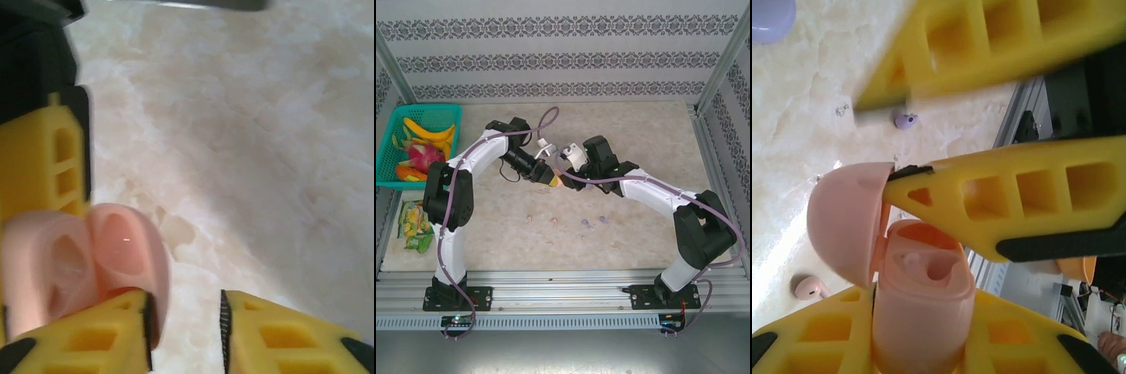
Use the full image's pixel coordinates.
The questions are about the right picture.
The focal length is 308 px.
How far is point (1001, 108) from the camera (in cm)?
45.7
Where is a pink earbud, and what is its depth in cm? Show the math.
Position in the image: (810, 287)
Endpoints: (795, 289), (826, 286)
Size in the image = √((826 - 795)² + (289 - 286)²) = 31 px
Physical size ≈ 2.2 cm
Distance from the camera = focal length · physical size / size in the image = 308 · 2.2 / 31 = 21.9 cm
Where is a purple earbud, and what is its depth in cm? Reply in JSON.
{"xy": [905, 121], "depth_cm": 27.8}
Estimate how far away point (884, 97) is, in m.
0.072
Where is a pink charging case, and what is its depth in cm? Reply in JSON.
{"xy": [923, 303], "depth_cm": 5.5}
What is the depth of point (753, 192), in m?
0.184
